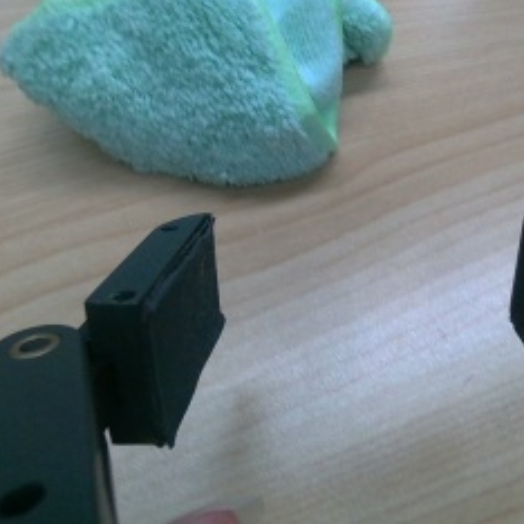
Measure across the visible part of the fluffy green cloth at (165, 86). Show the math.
True size ≈ 10.4 cm
Opposite edges: (21, 86), (341, 86)
Size in the image = 341 - 21 = 320 px
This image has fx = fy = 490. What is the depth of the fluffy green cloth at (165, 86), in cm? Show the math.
Depth = focal length × true size / size in the image = 490 × 10.4 / 320 = 15.9 cm
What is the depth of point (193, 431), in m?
0.13
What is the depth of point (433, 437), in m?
0.13
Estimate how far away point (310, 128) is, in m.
0.16
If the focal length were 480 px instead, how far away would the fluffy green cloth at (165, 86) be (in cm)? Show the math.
Depth = focal length × true size / size in the image = 480 × 10.4 / 320 = 15.6 cm
